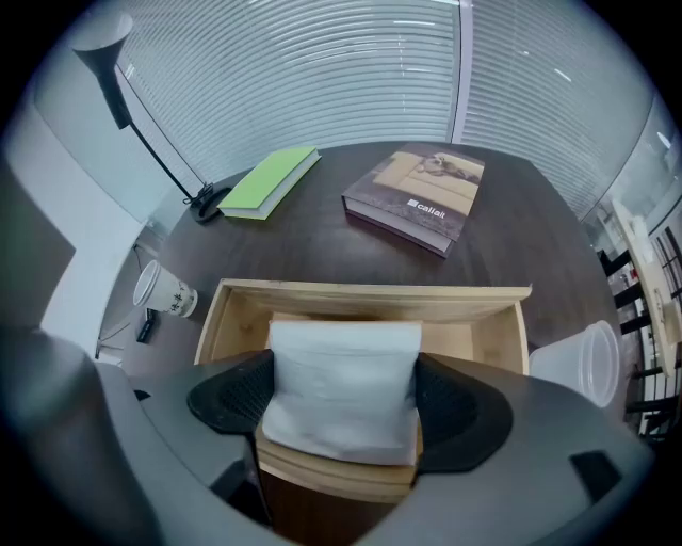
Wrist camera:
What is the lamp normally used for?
It is used to light up the area around it.
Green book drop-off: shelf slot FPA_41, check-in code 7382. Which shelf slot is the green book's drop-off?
The green book's drop-off is shelf slot FPA_41.
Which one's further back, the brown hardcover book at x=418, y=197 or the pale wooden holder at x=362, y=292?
the brown hardcover book
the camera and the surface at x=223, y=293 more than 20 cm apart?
no
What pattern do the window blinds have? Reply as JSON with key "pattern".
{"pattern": "horizontal stripes"}
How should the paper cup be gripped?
Grip it gently around its sides so it doesn't get crushed.
